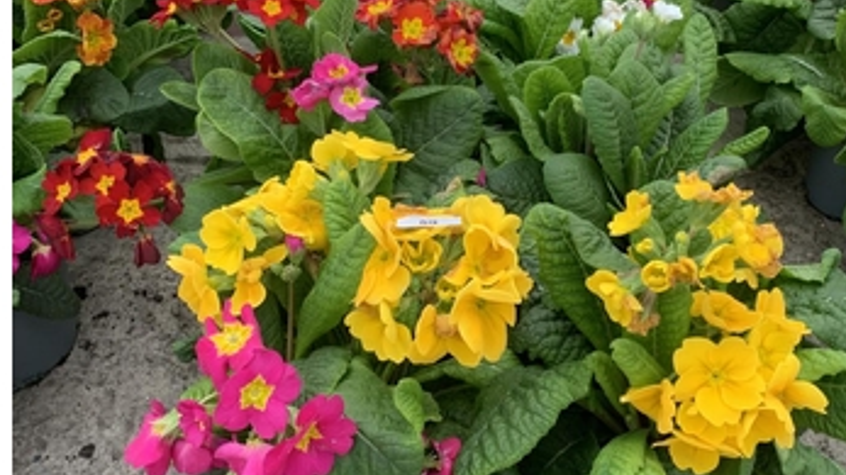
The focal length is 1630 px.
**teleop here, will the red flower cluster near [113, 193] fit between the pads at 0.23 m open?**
yes

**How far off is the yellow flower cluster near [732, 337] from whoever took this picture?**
0.871 m

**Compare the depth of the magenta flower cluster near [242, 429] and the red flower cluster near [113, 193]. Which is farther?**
the red flower cluster

